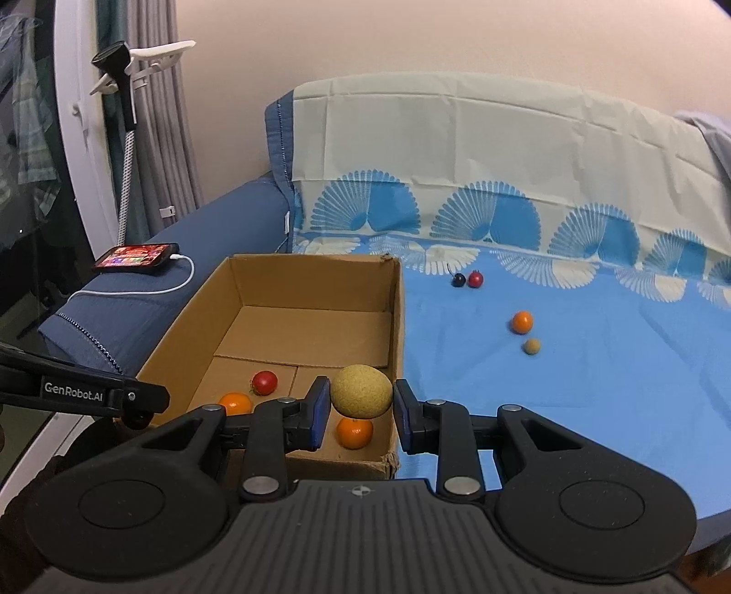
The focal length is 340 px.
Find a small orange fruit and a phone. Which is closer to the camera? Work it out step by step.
Small orange fruit: at (354, 432), depth ≈ 34.7 cm
Phone: at (125, 258), depth ≈ 46.0 cm
Depths: 34.7 < 46.0
Closer to the camera: small orange fruit
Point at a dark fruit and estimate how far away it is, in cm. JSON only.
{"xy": [475, 279], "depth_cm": 65.6}
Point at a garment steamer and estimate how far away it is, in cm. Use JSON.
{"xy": [161, 56], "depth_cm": 56.9}
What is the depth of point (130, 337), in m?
0.381
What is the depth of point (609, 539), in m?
0.034
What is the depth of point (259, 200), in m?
0.754
